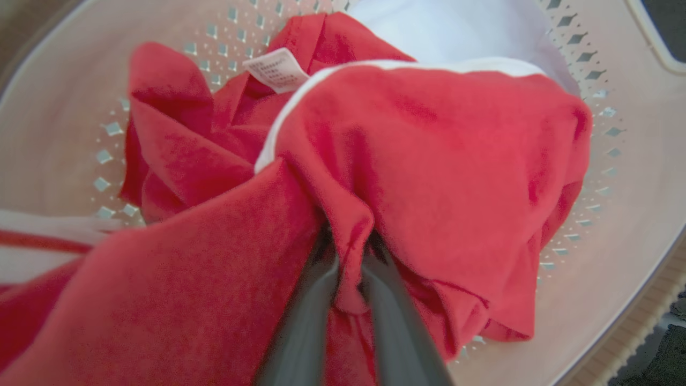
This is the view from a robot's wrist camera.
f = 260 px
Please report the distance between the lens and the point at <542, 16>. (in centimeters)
14.6
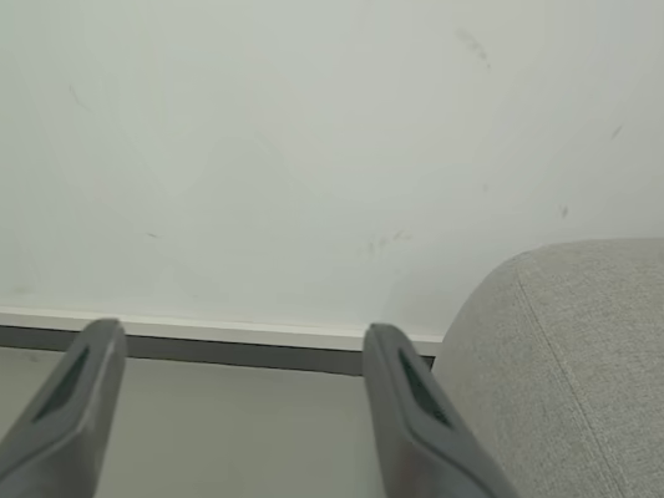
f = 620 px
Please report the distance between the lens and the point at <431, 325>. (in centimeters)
79.8
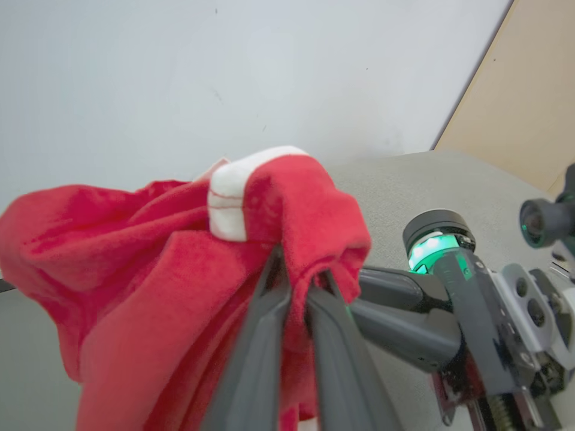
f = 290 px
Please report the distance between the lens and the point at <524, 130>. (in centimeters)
103.3
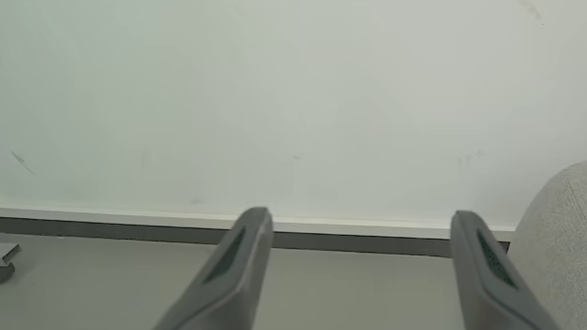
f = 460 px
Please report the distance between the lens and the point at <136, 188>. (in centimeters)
90.9
